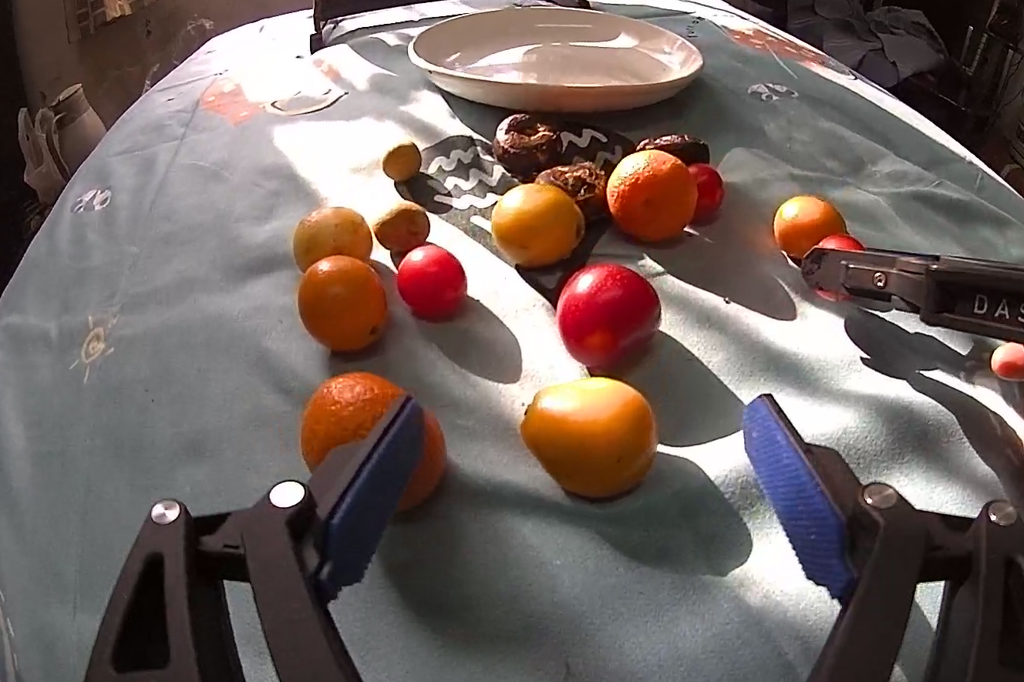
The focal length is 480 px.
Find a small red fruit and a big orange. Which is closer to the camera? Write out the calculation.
Small red fruit: pixel (430, 281), depth ≈ 18.6 cm
Big orange: pixel (653, 194), depth ≈ 22.1 cm
Depths: 18.6 < 22.1
Closer to the camera: small red fruit
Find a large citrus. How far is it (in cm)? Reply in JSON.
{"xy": [341, 299], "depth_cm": 16.2}
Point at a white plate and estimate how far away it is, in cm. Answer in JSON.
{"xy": [542, 58], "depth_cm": 41.6}
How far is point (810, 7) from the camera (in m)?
1.06
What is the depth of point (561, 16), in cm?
47.0
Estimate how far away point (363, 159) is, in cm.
28.0
